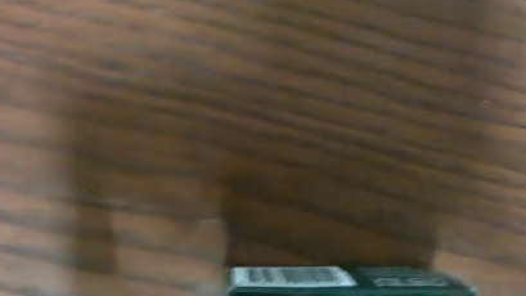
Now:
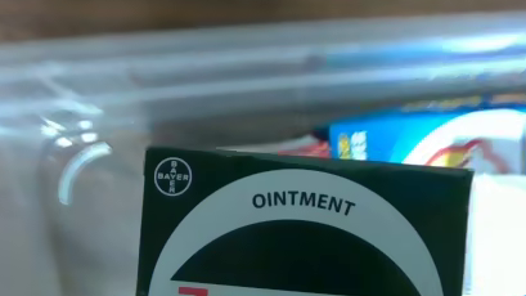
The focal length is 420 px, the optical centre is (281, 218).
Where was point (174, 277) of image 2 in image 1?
moved
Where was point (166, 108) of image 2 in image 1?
out of view
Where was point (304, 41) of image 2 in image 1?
out of view
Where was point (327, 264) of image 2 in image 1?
moved
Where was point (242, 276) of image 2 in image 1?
moved
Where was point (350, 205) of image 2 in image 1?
moved
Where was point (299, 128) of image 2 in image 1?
out of view
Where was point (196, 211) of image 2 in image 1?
moved
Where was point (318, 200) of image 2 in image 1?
moved
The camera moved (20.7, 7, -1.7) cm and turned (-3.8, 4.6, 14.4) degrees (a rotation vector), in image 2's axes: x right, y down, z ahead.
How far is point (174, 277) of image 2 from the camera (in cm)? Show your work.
In image 1: it moved, so can't triangulate
Depth ≈ 7.7 cm
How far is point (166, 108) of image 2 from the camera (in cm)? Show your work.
In image 1: out of view, so can't triangulate
Depth ≈ 18.4 cm
